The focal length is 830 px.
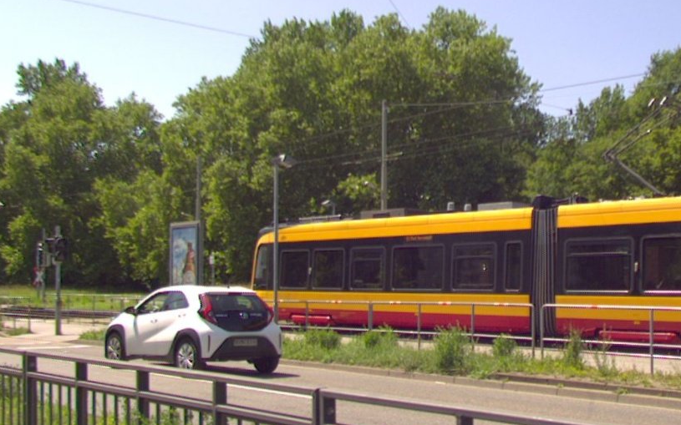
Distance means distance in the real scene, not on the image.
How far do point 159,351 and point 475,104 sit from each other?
5620cm

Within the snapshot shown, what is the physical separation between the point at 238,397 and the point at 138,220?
70.8 m

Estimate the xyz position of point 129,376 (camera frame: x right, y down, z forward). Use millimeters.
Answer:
(-3593, 2743, 14688)

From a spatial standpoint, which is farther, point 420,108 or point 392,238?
point 420,108

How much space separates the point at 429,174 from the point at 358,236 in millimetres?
41791

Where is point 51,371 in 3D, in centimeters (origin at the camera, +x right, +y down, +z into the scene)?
(-528, 287, 1595)

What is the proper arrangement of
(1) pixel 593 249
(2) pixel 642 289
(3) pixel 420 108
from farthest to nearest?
(3) pixel 420 108, (1) pixel 593 249, (2) pixel 642 289

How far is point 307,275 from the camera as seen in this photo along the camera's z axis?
2736cm

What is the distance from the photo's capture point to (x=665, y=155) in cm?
5305

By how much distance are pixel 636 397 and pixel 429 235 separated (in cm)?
1226

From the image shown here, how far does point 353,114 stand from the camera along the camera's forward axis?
6863cm

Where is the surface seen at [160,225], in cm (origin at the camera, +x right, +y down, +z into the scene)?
(-1623, 124, 7850)

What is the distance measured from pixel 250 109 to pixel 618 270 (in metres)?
54.1

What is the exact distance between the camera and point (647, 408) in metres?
10.2

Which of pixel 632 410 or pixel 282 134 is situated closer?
pixel 632 410

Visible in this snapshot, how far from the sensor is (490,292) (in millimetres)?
20802

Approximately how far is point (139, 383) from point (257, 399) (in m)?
2.96

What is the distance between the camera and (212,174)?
69.7 metres

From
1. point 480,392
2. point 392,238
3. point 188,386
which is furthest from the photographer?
point 392,238

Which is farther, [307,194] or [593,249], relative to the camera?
[307,194]

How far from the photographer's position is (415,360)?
14105 millimetres

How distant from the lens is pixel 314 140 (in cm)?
7277

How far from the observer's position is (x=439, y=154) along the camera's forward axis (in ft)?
214
